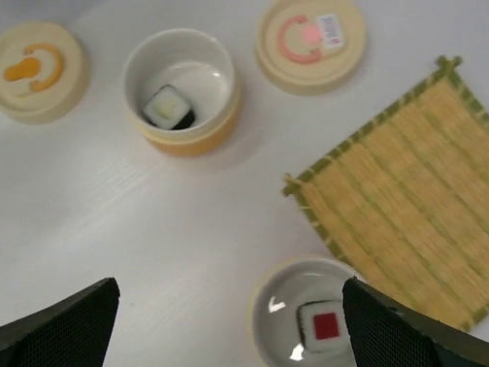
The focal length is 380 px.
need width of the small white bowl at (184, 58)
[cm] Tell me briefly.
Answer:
Somewhere near 10.7 cm.
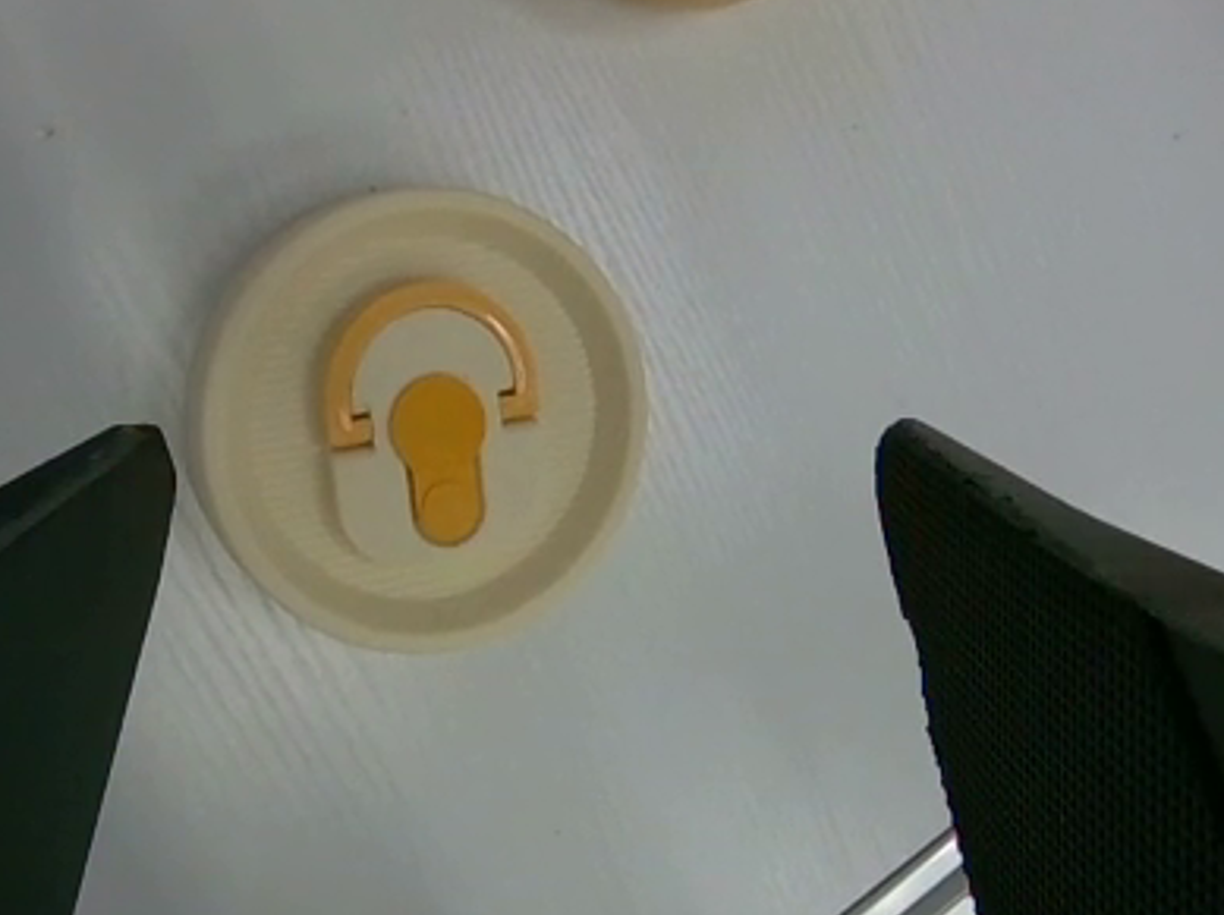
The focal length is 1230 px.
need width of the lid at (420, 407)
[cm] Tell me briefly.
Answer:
Somewhere near 11.4 cm.
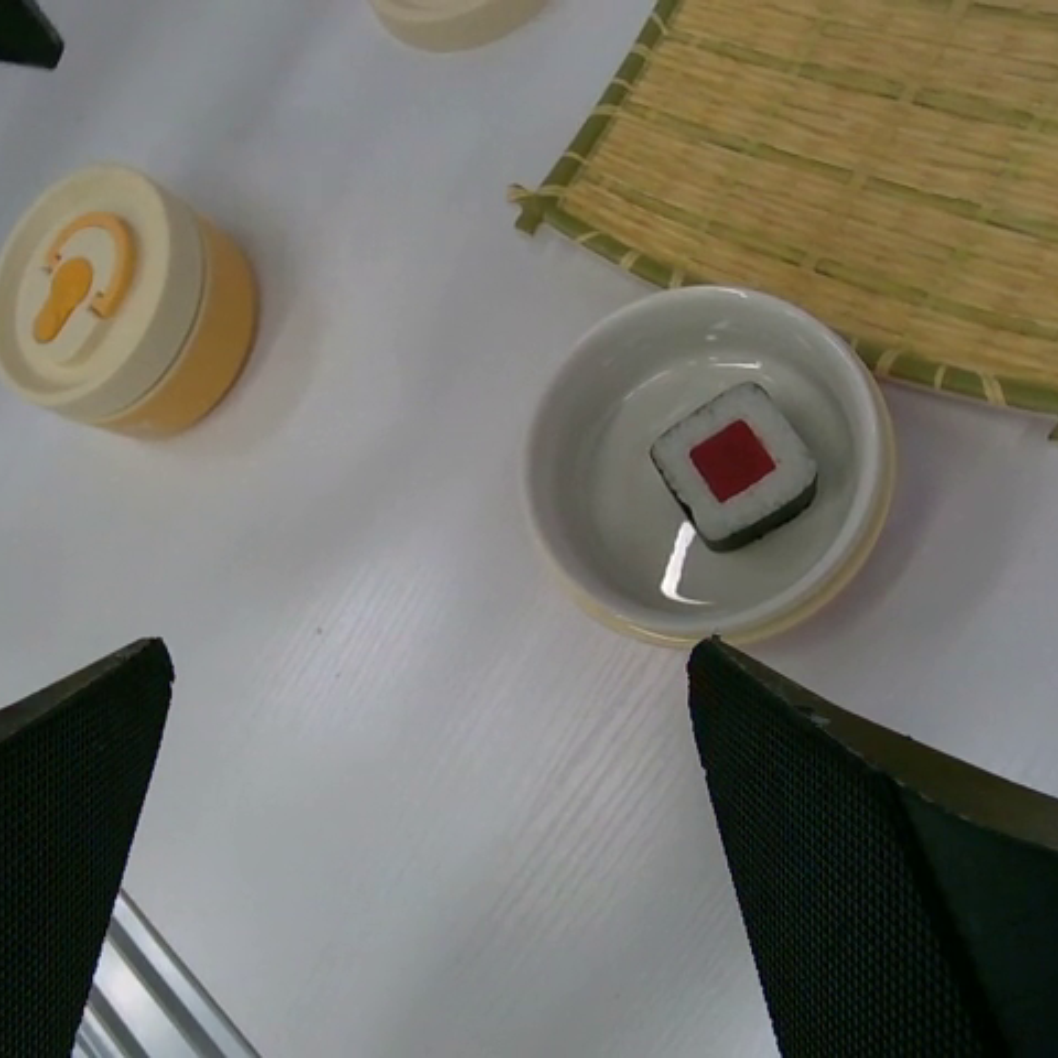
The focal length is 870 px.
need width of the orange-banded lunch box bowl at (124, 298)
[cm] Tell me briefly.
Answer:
Somewhere near 12.9 cm.
